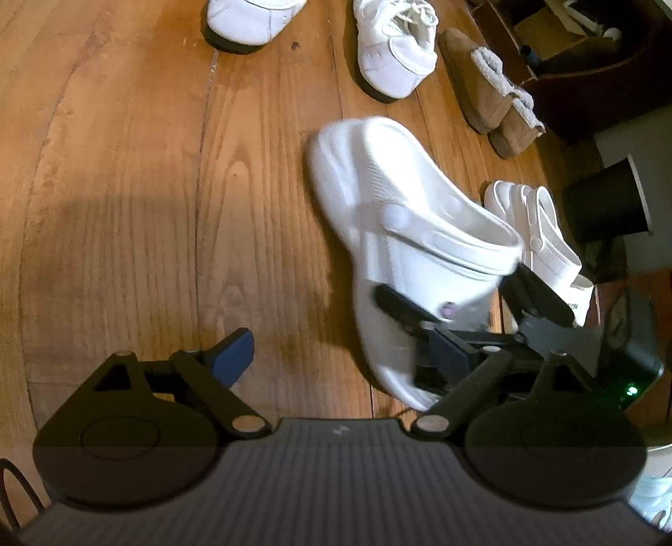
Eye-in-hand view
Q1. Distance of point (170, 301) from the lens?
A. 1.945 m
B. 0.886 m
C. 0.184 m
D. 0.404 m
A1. C. 0.184 m

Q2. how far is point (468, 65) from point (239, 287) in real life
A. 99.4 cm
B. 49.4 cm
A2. B. 49.4 cm

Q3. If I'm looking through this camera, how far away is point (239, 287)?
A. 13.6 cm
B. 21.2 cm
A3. B. 21.2 cm

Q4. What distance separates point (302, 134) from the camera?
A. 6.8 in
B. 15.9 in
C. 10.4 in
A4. C. 10.4 in

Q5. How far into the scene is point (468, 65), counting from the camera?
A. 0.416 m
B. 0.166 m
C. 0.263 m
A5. A. 0.416 m

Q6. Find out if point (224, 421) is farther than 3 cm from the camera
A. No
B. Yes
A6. B. Yes

